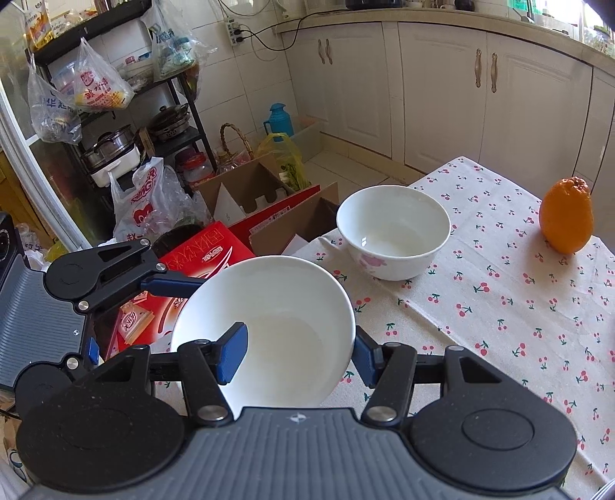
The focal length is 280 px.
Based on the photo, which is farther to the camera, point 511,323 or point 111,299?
point 511,323

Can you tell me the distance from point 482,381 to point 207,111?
1.71m

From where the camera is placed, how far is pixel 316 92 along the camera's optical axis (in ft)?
4.72

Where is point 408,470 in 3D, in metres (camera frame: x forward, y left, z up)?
(0.039, -0.020, -0.037)

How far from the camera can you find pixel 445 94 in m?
0.83

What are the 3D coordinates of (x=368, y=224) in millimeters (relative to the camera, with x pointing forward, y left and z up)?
(302, -76, 42)

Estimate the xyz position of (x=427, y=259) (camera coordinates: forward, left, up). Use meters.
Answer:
(0.231, -0.112, 0.004)

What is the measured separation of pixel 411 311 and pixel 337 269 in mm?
90

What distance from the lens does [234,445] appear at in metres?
0.04

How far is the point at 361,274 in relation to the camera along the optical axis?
0.28 meters

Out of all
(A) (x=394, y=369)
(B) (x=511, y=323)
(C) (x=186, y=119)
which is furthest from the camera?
(C) (x=186, y=119)

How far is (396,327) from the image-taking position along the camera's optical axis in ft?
0.79

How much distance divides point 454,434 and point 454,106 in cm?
114.1

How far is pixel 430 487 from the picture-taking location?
1.34 inches

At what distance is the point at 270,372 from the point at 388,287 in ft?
0.50

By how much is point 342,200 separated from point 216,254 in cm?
89.0

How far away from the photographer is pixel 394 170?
132.8 cm

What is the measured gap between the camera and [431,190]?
14.11 inches

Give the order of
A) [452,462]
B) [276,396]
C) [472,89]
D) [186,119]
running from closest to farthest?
[452,462] → [276,396] → [472,89] → [186,119]

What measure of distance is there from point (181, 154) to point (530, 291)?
1.56m

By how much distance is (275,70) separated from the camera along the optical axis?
4.747ft

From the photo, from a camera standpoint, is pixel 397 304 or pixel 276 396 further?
pixel 397 304

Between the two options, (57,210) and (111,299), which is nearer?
(111,299)
